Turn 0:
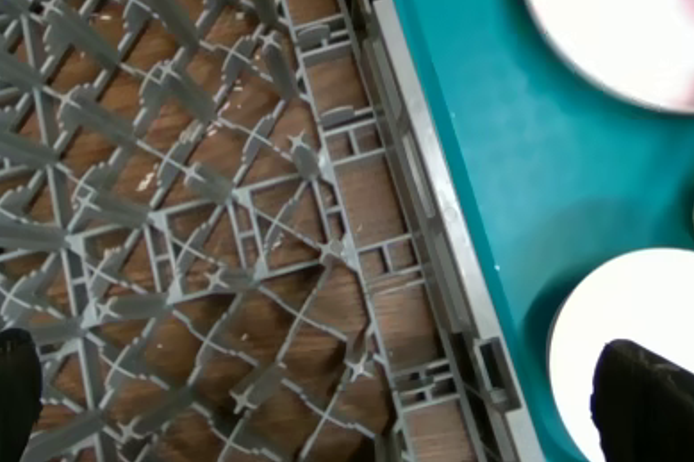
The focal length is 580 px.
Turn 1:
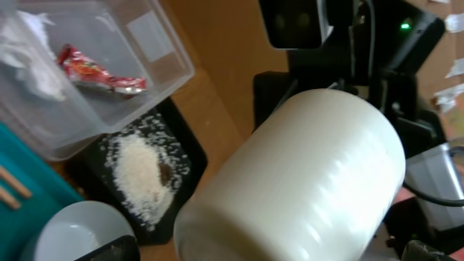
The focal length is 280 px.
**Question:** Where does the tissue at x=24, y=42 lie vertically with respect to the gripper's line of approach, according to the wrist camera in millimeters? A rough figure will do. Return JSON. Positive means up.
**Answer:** {"up_mm": 49}

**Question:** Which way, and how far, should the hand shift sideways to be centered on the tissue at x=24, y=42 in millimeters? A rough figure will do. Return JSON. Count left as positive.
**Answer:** {"left_mm": 271}

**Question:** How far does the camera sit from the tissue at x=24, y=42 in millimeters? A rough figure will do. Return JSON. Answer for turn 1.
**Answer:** {"result_mm": 300}

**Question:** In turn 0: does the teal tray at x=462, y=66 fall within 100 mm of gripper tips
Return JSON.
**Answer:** {"result": false}

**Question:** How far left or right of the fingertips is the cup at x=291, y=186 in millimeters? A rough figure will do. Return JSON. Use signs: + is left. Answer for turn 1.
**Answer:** {"left_mm": -8}

